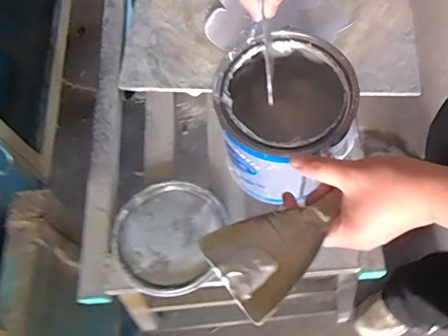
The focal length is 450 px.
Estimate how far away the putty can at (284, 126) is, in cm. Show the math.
Opposite edges: (280, 30), (280, 204)
Physical span ≈ 21.6 cm
Apparent span = 204 - 30 = 174 px
Depth = focal length * physical span / apparent span = 450 * 21.6 / 174 = 55.9 cm
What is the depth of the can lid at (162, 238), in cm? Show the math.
Opposite edges: (114, 222), (229, 221)
Physical span ≈ 14.4 cm
Apparent span = sqrt((229 - 114)^2 + (222 - 221)^2) = 115 px
Depth = focal length * physical span / apparent span = 450 * 14.4 / 115 = 56.3 cm
